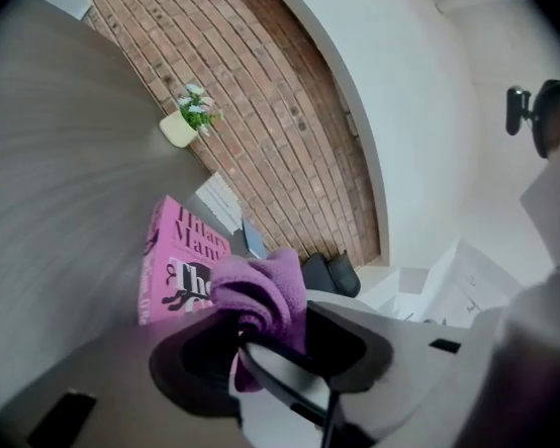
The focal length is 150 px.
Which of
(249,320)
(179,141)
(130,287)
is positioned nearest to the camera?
(249,320)

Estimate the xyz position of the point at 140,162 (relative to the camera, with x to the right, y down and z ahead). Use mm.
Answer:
(-250, -115, 202)

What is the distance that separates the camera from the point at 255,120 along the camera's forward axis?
0.537m

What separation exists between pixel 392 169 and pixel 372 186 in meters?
0.142

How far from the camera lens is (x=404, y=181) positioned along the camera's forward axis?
2.256 feet

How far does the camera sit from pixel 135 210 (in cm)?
15.5

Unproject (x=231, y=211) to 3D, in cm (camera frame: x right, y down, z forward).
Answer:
(-15.0, -3.9, 46.4)

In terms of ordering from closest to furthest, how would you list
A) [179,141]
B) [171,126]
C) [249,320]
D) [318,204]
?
[249,320] → [171,126] → [179,141] → [318,204]

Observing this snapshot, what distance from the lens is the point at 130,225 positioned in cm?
13.8

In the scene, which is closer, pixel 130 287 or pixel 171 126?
pixel 130 287

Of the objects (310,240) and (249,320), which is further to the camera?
(310,240)

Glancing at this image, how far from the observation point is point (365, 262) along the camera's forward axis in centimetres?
112.0

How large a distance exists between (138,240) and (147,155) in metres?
0.208

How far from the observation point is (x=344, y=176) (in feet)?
2.440

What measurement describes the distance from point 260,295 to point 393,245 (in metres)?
1.127

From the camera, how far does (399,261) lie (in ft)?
3.336

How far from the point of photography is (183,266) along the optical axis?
157 mm

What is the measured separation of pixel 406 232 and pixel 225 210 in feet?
3.662

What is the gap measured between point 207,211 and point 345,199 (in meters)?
0.706

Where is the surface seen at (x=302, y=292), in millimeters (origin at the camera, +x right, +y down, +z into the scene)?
(15, 43, 91)

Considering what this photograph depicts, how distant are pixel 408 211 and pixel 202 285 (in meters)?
1.105

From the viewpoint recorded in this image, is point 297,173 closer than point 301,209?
Yes

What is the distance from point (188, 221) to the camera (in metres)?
0.218
